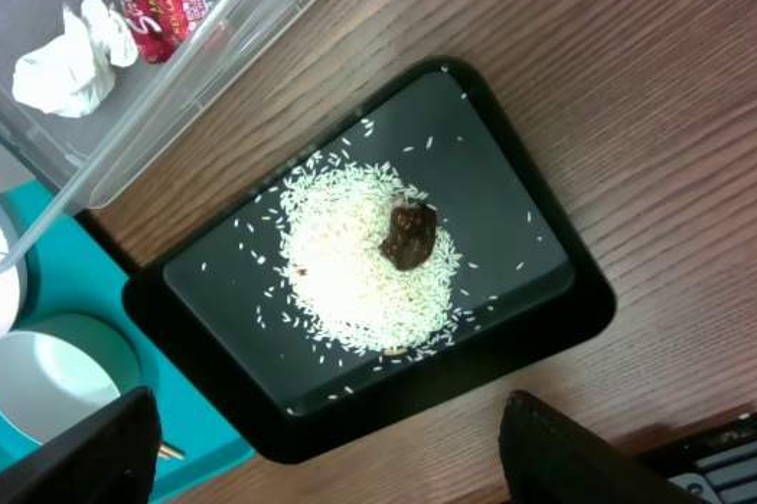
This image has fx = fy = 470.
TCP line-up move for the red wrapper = left by 3.5 inches and up by 3.2 inches
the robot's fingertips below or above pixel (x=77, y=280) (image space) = below
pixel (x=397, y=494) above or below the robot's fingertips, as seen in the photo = below
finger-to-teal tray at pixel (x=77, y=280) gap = 13.3 inches
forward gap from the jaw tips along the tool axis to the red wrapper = 8.4 inches
